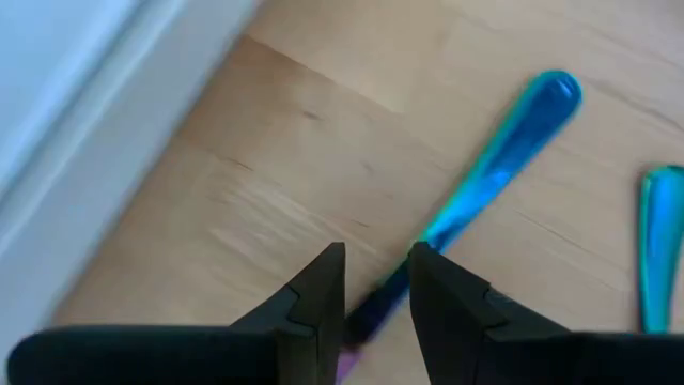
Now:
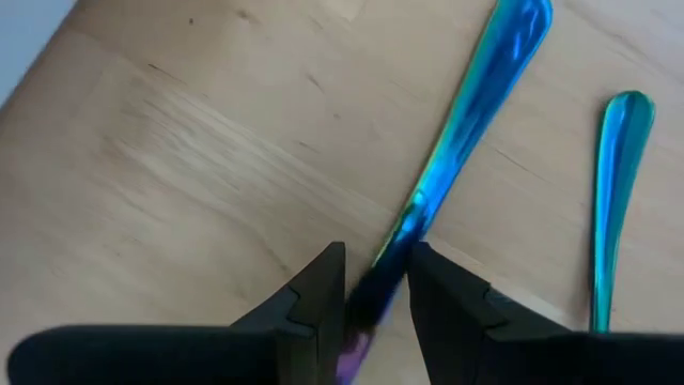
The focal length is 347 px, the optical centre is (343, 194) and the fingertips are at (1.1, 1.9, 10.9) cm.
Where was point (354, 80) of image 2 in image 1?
[399, 163]
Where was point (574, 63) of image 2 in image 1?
[609, 139]
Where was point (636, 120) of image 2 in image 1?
[680, 191]
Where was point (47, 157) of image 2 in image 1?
[157, 238]
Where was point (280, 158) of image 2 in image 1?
[337, 234]
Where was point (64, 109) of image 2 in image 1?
[171, 200]
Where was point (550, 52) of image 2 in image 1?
[583, 129]
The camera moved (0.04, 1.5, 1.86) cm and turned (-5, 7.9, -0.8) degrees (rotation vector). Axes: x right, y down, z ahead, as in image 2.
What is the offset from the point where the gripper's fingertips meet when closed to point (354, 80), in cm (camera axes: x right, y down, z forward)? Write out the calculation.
Match in image 1: (399, 163)
Lens distortion: small
With the camera's turn undone = (399, 163) rotated by (5, -7.9, 0.8) degrees = (352, 133)
Shift in y = 133 - 80 = 53 px
Pixels from centre = 133 - 194 = -61 px
Depth = (focal length * move down - pixels from centre * move ahead) / shift = (347 * 1.5 - (-61) * 1.86) / 53 = (520.5 - (-113.46)) / 53 = 633.96 / 53 = 12.0 cm
Right of the camera = (x - centre x) * depth / focal length = (354 - 343) * 12.0 / 347 = 0.4 cm
Down from the camera = (y - centre y) * depth / focal length = (80 - 194) * 12.0 / 347 = -3.9 cm
Offset = (right, down, depth) - fingertips = (0.4, -3.9, 12.0) - (1.1, 1.9, 10.9) = (-0.7, -5.8, 1.1) cm
If I closed now, would that point be between the fingertips? no
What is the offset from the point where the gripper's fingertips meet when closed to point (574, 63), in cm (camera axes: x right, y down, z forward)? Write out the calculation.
Match in image 1: (609, 139)
Lens distortion: small
With the camera's turn undone = (609, 139) rotated by (5, -7.9, 0.8) degrees = (544, 117)
Shift in y = 117 - 63 = 54 px
Pixels from centre = 117 - 194 = -77 px
Depth = (focal length * move down - pixels from centre * move ahead) / shift = (347 * 1.5 - (-77) * 1.86) / 54 = (520.5 - (-143.22)) / 54 = 663.72 / 54 = 12.3 cm
Right of the camera = (x - centre x) * depth / focal length = (574 - 343) * 12.3 / 347 = 8.2 cm
Down from the camera = (y - centre y) * depth / focal length = (63 - 194) * 12.3 / 347 = -4.6 cm
Offset = (right, down, depth) - fingertips = (8.2, -4.6, 12.3) - (1.1, 1.9, 10.9) = (7.1, -6.5, 1.4) cm
If I closed now, would that point be between the fingertips? no
